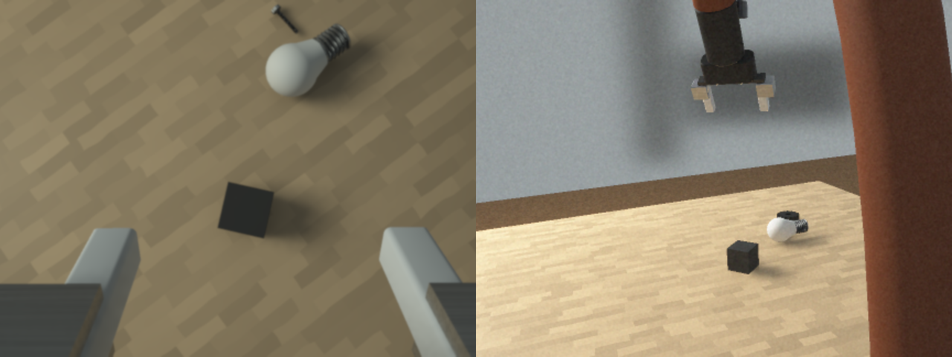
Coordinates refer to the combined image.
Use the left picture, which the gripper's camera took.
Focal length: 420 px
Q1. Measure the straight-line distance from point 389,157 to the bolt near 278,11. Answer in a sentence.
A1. My estimate is 16.9 cm.

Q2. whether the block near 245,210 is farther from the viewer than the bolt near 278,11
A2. Nope.

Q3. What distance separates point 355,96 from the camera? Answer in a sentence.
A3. Its depth is about 38.8 cm.

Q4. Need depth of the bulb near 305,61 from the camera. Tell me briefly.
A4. 34.8 cm, roughly.

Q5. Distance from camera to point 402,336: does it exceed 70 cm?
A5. Nope.

